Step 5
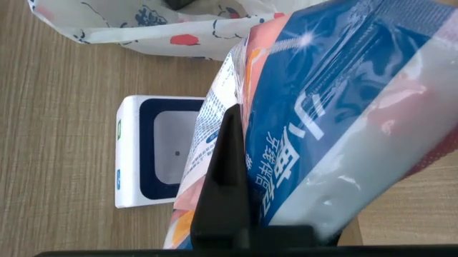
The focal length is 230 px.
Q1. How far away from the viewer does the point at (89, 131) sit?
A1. 21.2 cm

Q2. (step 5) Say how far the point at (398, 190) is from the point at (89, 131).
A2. 35.4 cm

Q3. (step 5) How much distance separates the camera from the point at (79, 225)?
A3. 19.0 cm

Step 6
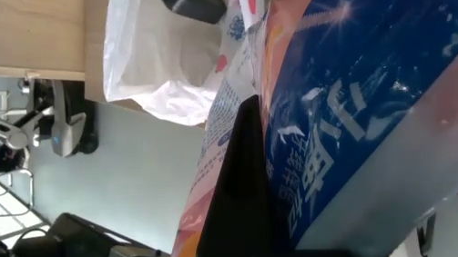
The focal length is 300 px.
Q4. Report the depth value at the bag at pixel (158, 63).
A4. 50.4 cm

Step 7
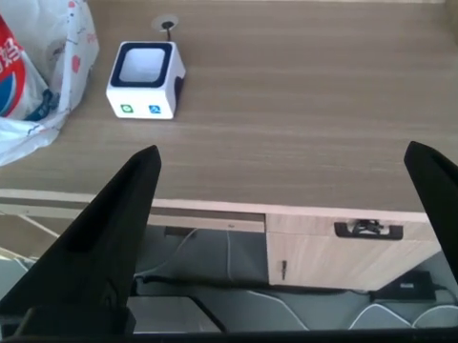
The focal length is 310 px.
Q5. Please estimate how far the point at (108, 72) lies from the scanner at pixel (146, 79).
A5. 13.8 cm

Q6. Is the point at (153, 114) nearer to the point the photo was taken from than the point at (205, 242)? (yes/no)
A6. Yes

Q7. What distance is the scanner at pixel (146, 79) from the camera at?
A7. 47.7 cm

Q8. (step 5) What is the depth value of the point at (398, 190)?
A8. 28.7 cm

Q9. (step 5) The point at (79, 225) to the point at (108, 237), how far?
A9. 2.6 cm

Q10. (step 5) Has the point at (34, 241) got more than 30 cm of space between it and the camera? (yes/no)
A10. No

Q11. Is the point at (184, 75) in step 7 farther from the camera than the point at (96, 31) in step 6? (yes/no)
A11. No

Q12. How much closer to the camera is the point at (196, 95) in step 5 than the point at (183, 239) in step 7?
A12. 82.4 cm

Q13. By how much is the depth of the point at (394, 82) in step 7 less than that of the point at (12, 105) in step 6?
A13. 200.5 cm

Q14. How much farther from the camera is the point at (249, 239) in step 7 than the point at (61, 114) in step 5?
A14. 88.5 cm

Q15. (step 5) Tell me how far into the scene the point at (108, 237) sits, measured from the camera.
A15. 19.7 cm

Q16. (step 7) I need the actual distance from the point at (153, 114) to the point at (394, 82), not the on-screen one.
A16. 40.2 cm

